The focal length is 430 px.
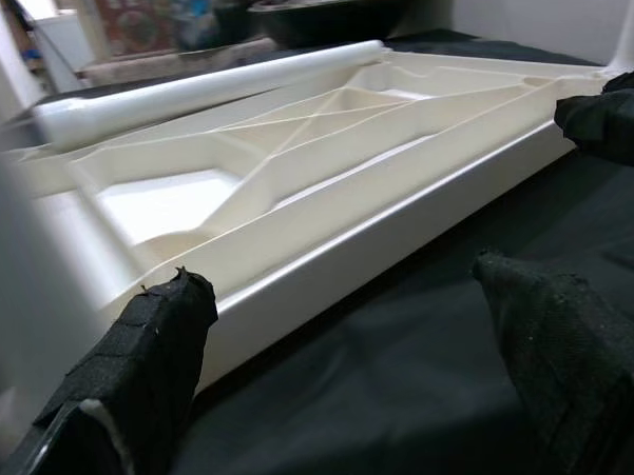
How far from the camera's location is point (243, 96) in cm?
44.1

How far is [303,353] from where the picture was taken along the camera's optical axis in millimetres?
192

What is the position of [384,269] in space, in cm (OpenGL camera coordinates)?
(3.5, -1.7, -22.3)

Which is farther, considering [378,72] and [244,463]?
[378,72]

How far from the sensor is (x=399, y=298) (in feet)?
0.705

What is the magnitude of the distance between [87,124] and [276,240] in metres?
0.290

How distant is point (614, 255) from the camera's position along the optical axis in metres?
0.226

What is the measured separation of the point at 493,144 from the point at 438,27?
767mm

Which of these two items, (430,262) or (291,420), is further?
(430,262)

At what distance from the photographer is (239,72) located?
0.436m

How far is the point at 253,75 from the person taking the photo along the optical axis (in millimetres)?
439

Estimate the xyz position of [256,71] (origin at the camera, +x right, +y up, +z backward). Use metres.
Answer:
(-0.062, 0.173, -0.441)

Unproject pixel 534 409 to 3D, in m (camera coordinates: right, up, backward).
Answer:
(0.040, -0.032, -0.079)

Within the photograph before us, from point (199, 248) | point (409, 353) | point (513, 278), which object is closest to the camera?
point (513, 278)

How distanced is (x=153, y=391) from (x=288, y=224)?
0.106m

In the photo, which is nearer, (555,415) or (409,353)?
(555,415)

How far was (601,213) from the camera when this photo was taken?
260 mm

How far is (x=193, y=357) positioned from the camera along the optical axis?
8.8 centimetres

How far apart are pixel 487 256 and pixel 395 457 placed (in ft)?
0.282

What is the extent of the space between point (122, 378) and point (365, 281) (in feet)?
0.538

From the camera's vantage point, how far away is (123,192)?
13.18 inches

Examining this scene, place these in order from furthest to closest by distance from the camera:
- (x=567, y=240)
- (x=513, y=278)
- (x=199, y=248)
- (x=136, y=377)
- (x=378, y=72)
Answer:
1. (x=378, y=72)
2. (x=567, y=240)
3. (x=199, y=248)
4. (x=513, y=278)
5. (x=136, y=377)

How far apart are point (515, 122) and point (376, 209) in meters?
0.127
